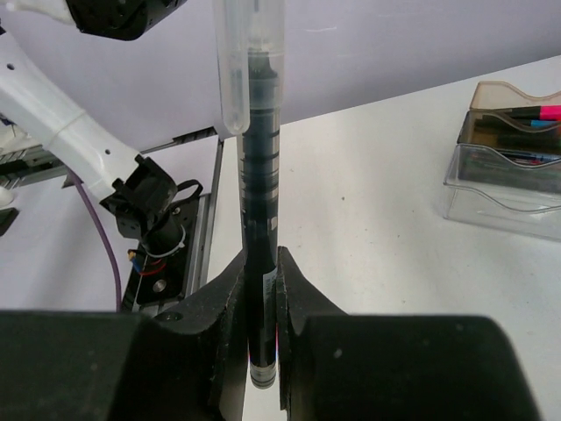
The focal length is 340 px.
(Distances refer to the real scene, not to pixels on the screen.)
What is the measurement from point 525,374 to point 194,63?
0.676m

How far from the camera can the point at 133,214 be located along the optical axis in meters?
0.424

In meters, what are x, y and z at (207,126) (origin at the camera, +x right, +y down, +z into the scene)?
(-0.160, -0.194, 0.749)

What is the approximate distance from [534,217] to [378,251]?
7.48 inches

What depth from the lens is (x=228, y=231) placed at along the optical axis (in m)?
0.533

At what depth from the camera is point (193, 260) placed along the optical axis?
0.501 m

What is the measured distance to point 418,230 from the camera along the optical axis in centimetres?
44.4

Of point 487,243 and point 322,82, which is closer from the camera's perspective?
point 487,243

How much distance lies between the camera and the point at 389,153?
562 mm

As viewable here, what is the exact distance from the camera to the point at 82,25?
0.246 m

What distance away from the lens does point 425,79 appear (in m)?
0.693

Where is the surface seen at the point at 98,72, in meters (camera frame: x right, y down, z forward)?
(-0.350, -0.275, 0.652)

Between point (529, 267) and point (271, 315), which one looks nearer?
point (271, 315)

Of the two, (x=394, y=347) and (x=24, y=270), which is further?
(x=24, y=270)

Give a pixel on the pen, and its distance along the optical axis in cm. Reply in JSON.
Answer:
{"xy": [260, 219], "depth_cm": 8.4}

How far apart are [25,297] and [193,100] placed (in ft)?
1.521

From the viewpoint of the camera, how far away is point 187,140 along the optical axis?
2.502 feet

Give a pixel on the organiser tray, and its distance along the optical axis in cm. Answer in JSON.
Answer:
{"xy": [504, 189], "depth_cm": 45.3}

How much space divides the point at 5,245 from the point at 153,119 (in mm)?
383
